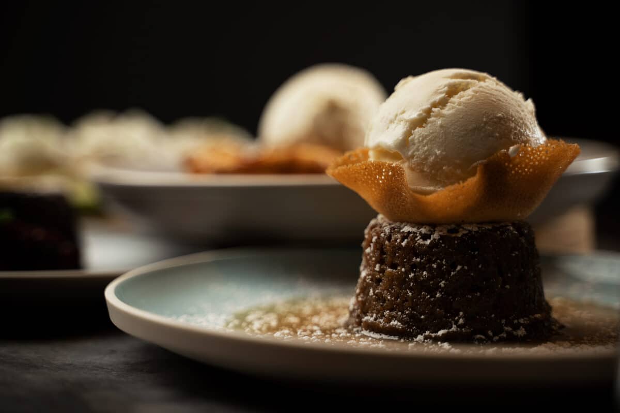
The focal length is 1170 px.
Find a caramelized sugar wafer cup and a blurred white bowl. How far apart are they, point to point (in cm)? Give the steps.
Caramelized sugar wafer cup: at (466, 197), depth ≈ 40.5 cm
Blurred white bowl: at (297, 202), depth ≈ 57.6 cm
Difference in the image plane ≈ 6.0 cm
Depth difference = 57.6 - 40.5 = 17.1 cm
Straight-line distance = √(difference in the image plane² + depth difference²) = √(6.0² + 17.1²) = 18.1 cm
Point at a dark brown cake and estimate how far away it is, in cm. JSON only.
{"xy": [451, 283], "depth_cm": 40.8}
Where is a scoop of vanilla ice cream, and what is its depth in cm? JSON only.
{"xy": [449, 126], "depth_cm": 41.1}
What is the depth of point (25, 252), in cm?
53.0
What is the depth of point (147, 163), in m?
0.75
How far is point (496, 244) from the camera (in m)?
0.41
